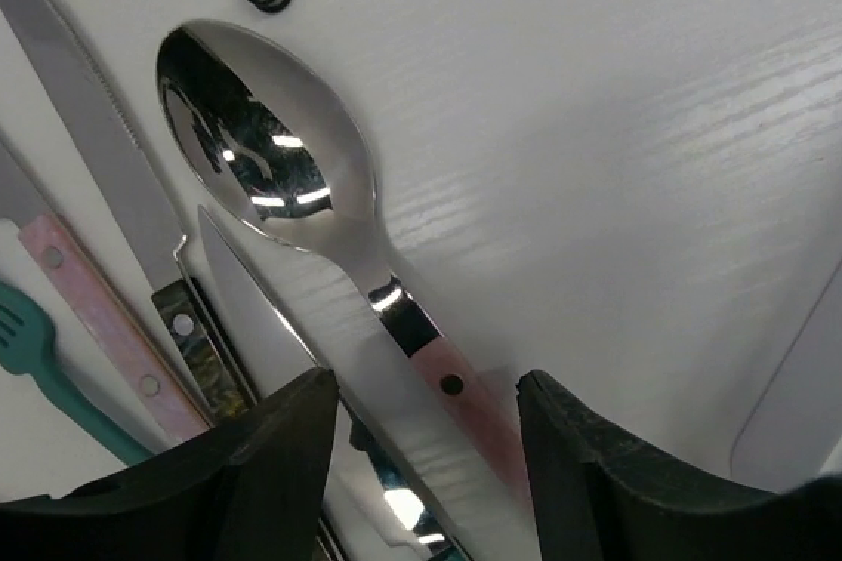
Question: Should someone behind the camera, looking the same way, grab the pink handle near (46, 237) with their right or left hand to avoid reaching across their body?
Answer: left

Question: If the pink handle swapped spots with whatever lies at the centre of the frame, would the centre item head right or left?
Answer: left

